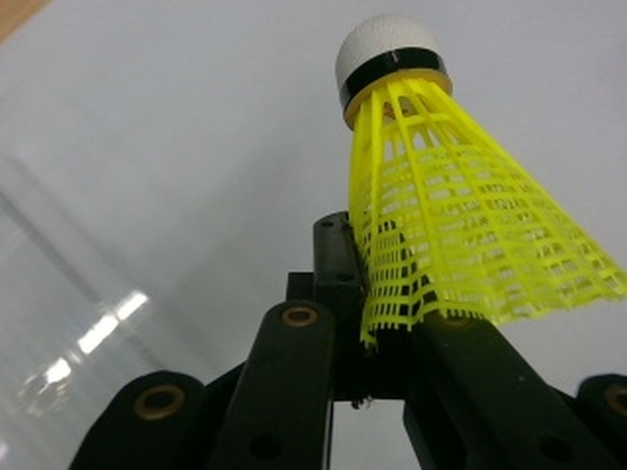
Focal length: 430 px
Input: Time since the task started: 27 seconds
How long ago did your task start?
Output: 27 seconds ago
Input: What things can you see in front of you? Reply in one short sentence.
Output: I can see a yellow shuttlecock with a white tip, black gripper parts, and a clear plastic object on a pale surface.
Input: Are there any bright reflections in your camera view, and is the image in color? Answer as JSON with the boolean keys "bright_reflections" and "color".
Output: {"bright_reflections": true, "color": true}
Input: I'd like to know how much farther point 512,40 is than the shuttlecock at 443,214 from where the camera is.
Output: 7.2 inches
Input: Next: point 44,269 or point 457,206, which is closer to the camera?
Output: point 457,206
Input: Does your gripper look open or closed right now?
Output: It looks mostly closed, with its jaws close together.
